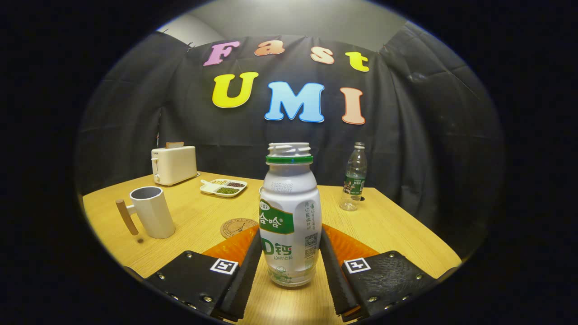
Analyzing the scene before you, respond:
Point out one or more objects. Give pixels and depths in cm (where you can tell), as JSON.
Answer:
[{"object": "table", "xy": [388, 225], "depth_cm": 29.4}, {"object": "cup", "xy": [151, 211]}, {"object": "coaster", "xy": [237, 227], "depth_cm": 27.1}]

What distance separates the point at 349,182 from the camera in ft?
1.305

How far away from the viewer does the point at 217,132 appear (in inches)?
34.54

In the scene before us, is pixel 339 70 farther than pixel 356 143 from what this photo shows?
Yes

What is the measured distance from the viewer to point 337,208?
42.2 cm

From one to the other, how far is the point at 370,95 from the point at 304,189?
1.012 m

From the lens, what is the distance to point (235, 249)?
89 mm

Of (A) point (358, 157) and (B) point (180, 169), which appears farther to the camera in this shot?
(B) point (180, 169)

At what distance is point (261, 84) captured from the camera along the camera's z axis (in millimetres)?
810

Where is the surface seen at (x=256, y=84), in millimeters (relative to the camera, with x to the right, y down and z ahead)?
(-244, -640, 812)

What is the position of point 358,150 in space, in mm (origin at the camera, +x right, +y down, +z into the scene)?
(183, -59, 387)

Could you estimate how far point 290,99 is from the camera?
0.811m

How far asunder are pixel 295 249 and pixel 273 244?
0.019 m

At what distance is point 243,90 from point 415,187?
1.255 meters

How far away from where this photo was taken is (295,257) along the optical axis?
0.104 meters

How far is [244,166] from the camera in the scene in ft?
2.924

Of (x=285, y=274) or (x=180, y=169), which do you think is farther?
(x=180, y=169)

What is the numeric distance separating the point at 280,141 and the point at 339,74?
67.1 cm
